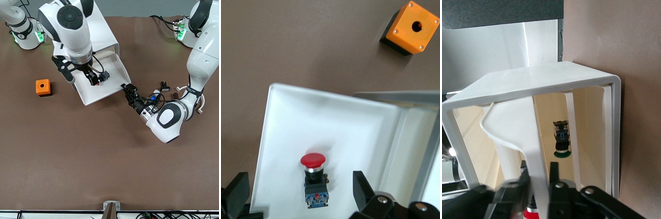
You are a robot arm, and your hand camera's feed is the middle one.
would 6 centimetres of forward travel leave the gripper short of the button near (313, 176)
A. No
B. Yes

B. Yes

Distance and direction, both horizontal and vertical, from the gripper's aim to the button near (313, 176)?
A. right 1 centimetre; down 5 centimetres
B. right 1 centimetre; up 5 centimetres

A. right 1 centimetre; down 5 centimetres

